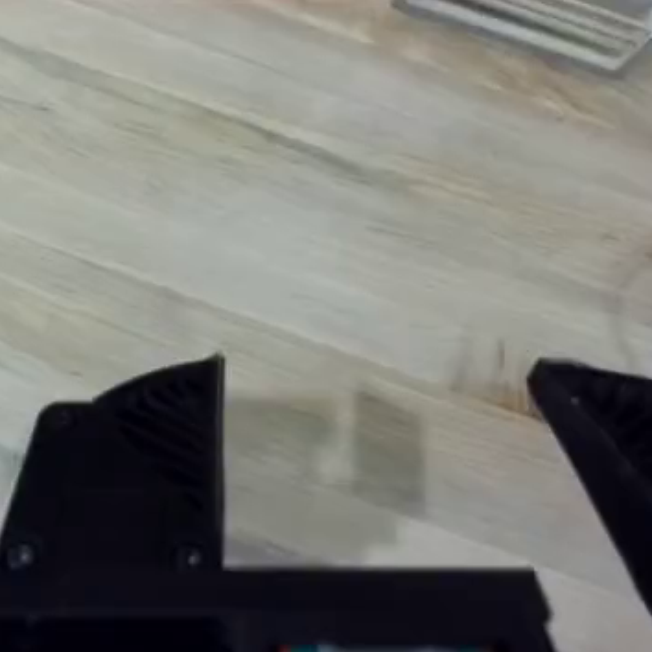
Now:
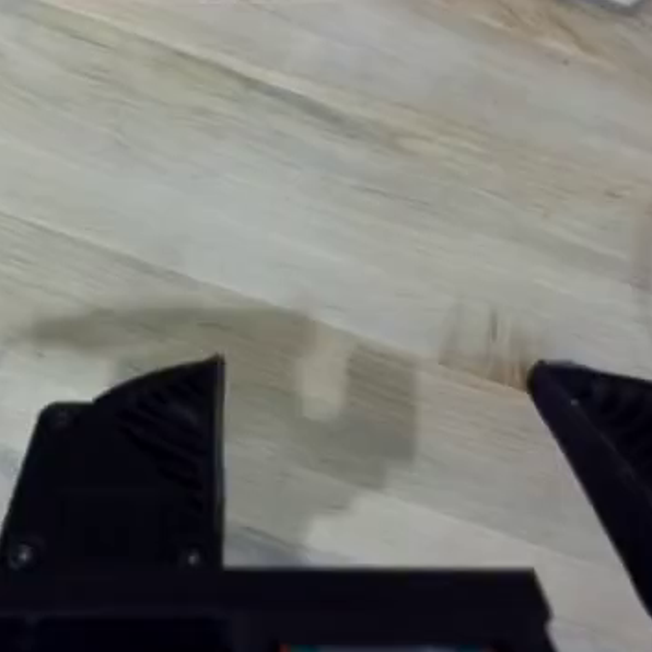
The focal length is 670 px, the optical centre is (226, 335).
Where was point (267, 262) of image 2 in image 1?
[288, 294]
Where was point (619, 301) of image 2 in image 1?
[621, 334]
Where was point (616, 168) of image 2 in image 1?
[611, 213]
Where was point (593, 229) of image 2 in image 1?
[593, 267]
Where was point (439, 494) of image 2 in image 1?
[452, 515]
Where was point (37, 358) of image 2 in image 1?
[76, 377]
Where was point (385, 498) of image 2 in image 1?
[400, 517]
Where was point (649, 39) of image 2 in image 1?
[637, 99]
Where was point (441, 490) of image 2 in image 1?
[453, 511]
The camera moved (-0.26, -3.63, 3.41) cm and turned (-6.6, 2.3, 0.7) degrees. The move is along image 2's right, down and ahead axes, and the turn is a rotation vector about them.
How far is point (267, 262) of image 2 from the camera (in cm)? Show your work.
Same point in image 1: (288, 294)
Lens distortion: small
Corrected for the turn = (288, 294) rotated by (6.6, -2.3, -0.7) degrees = (261, 215)
Disparity in y = 215 - 262 = -47 px
Pixels from centre = 215 - 335 = -120 px
Depth = (focal length * move down - pixels from centre * move ahead) / disparity = (670 * (-3.63) - (-120) * 3.41) / (-47) = (-2432.1 - (-409.2)) / (-47) = -2022.9 / (-47) = 43.0 cm
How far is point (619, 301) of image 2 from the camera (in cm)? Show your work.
Same point in image 1: (621, 334)
Lens distortion: small
Corrected for the turn = (621, 334) rotated by (6.6, -2.3, -0.7) degrees = (588, 253)
Disparity in y = 253 - 301 = -48 px
Pixels from centre = 253 - 335 = -82 px
Depth = (focal length * move down - pixels from centre * move ahead) / disparity = (670 * (-3.63) - (-82) * 3.41) / (-48) = (-2432.1 - (-279.62)) / (-48) = -2152.48 / (-48) = 44.8 cm
